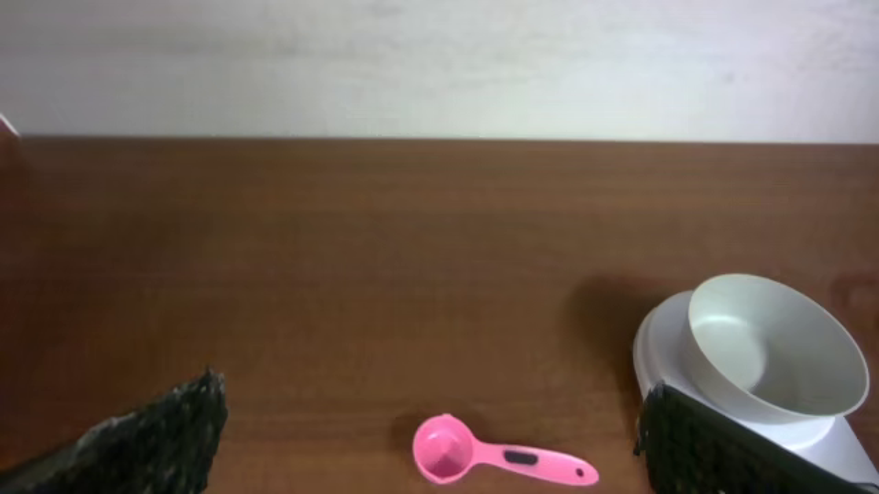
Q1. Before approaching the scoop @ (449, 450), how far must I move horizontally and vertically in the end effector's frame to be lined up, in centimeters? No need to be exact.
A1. right by 1 centimeter; down by 22 centimeters

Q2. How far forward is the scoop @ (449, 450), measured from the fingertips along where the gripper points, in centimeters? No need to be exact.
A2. roughly 17 centimeters

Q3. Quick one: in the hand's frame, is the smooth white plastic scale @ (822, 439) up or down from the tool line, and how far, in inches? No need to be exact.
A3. down by 8 inches

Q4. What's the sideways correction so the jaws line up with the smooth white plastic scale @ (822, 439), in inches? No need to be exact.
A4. right by 12 inches

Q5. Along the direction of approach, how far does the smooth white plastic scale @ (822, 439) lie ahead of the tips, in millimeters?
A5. roughly 169 millimeters

